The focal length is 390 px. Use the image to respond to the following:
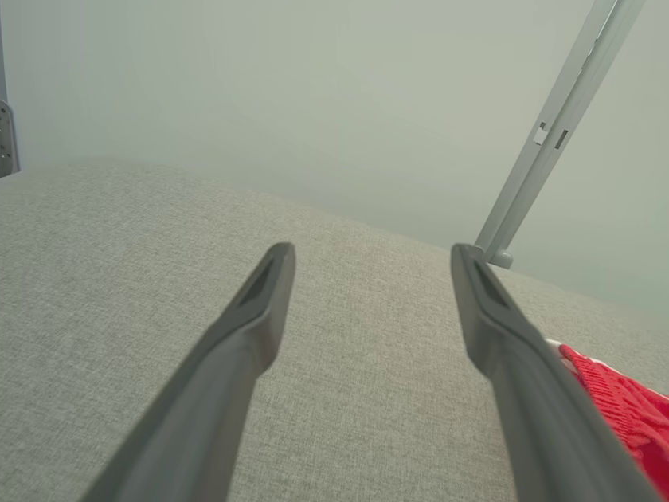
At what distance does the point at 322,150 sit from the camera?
72.4 cm

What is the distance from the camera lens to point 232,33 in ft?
2.12

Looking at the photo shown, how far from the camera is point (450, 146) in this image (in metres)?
0.69

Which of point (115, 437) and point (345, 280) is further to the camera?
point (345, 280)

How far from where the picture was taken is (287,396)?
230mm

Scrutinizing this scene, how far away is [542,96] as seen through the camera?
622 mm

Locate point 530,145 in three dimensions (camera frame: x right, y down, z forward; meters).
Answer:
(0.352, -0.190, 0.665)

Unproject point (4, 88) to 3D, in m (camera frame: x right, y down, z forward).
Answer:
(-0.639, -0.315, 0.752)

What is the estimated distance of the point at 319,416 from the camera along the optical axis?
22.5 centimetres

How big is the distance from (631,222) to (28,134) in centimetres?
121.6

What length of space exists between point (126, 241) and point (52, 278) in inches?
2.31

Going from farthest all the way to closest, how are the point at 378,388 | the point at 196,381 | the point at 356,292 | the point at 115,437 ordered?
the point at 356,292, the point at 378,388, the point at 115,437, the point at 196,381

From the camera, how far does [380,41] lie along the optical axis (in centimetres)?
61.7

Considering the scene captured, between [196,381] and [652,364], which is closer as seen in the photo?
[196,381]

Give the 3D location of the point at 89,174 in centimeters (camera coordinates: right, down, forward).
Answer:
(-24.6, -7.7, 39.9)

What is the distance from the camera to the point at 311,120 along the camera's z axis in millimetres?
699

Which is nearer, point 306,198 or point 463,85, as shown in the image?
point 463,85

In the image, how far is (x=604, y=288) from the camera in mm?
785

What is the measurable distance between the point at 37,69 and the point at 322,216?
68.3 centimetres

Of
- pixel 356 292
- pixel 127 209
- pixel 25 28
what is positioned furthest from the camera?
pixel 25 28

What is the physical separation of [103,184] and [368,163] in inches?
17.96

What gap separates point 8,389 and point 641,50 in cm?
85.4

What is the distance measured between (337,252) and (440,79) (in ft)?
1.41
